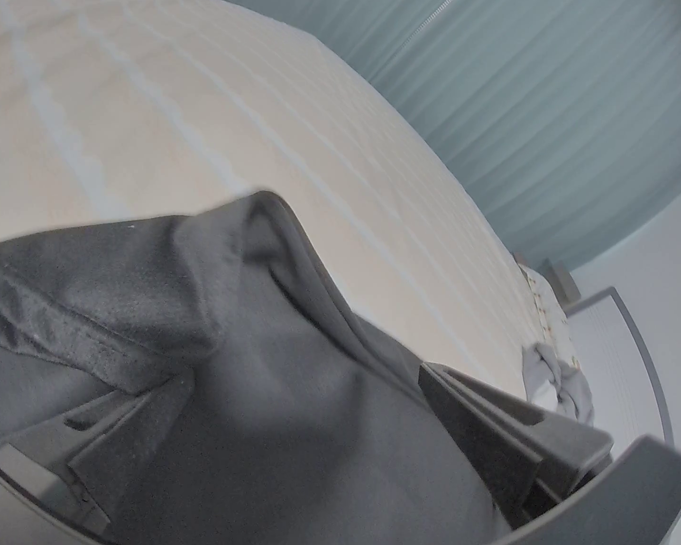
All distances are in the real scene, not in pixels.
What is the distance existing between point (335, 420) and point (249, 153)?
0.588 feet

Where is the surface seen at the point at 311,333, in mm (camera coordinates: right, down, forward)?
(-15, 32, 128)

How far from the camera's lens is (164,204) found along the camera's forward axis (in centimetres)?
10.0

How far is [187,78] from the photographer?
0.147 meters

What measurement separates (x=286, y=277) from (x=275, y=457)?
0.086 meters

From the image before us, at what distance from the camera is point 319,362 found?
12.2 cm

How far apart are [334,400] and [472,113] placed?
1.436 m

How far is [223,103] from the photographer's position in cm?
16.5

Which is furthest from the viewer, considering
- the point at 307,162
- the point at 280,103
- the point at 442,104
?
the point at 442,104

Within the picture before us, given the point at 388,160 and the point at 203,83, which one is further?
the point at 388,160

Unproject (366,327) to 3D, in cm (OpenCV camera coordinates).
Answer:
(1.7, 3.5, 15.6)

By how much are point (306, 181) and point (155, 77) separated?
0.155m

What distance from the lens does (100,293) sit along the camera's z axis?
0.057 metres

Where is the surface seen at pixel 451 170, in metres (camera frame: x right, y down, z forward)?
(0.631, -0.548, 1.261)

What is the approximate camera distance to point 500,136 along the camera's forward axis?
3.480 feet

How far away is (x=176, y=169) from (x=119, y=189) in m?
0.036

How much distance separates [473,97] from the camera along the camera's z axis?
990 millimetres

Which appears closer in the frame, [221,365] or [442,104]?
[221,365]

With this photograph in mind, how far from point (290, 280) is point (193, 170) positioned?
8.7cm

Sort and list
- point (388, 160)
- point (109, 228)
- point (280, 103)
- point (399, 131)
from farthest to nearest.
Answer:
1. point (399, 131)
2. point (388, 160)
3. point (280, 103)
4. point (109, 228)

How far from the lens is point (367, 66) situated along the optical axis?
1.030m

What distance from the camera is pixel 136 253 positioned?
7.3cm

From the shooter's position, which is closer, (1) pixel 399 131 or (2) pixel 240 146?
(2) pixel 240 146
